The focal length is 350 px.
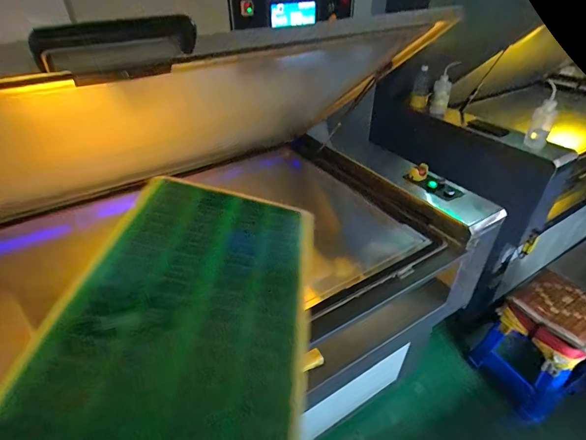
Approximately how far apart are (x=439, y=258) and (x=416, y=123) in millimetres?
1198

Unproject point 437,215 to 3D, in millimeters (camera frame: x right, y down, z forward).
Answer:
(412, -12, 1012)

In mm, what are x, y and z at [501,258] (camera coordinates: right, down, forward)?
(968, 179, 1646)

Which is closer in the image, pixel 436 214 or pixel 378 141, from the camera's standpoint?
pixel 436 214

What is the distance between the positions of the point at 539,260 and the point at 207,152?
200.6 cm

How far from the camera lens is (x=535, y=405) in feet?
4.76

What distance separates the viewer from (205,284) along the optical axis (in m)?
0.58

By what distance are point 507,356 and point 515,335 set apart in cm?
10.1

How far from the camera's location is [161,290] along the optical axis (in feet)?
1.85

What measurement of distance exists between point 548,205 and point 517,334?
0.60 metres

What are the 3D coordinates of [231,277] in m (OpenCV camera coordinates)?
(-0.105, 0.099, 0.606)

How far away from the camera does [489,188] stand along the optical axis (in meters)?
1.56

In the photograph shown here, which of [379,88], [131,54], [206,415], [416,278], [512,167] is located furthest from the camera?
[379,88]

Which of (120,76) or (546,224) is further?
(546,224)

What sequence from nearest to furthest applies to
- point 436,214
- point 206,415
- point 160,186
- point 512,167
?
point 206,415 < point 160,186 < point 436,214 < point 512,167

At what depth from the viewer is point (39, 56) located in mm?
452

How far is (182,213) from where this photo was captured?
708 millimetres

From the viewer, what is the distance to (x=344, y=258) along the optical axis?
1336 mm

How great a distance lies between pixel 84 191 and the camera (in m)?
1.10

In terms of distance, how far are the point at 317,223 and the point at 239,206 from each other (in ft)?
1.96

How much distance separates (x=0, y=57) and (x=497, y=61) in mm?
1721

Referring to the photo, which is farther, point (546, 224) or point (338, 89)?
point (546, 224)

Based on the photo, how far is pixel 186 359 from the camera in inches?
18.49
